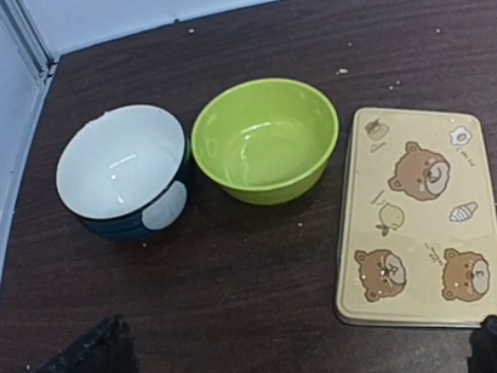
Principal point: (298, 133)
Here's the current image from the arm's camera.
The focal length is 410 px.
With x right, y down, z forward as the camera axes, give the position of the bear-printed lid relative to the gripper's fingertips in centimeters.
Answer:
(8.4, 2.4, 18.3)
